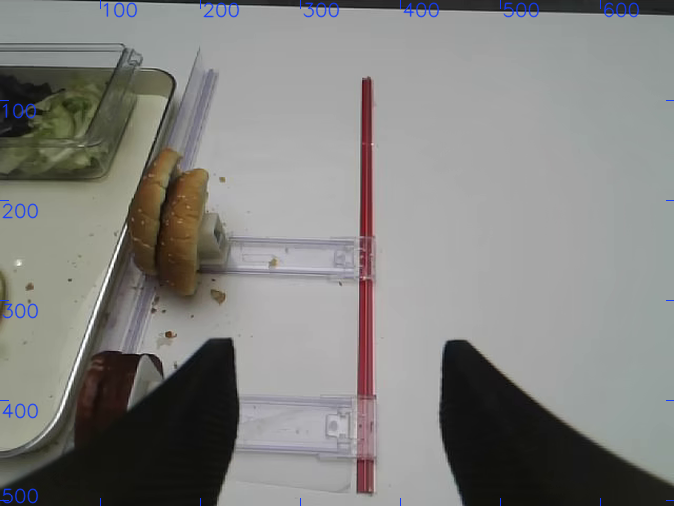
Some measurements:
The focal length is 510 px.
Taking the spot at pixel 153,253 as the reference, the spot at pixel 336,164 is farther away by 12.9cm.
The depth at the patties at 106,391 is 28.5cm.
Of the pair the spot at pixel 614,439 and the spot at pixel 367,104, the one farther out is the spot at pixel 367,104.
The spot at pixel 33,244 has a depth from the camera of 41.0cm.
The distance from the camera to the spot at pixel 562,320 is 37.6cm.
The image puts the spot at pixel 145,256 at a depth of 33.9cm.
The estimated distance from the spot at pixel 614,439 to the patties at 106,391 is 30.7cm.
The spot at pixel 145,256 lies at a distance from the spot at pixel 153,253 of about 0.6cm.
